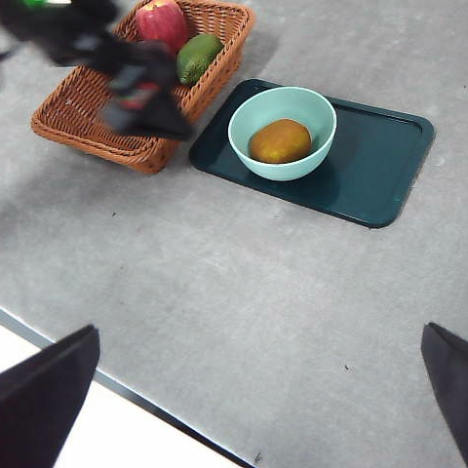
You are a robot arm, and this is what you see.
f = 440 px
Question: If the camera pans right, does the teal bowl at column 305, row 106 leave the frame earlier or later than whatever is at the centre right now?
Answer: later

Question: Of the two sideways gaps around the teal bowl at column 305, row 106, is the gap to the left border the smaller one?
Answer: no

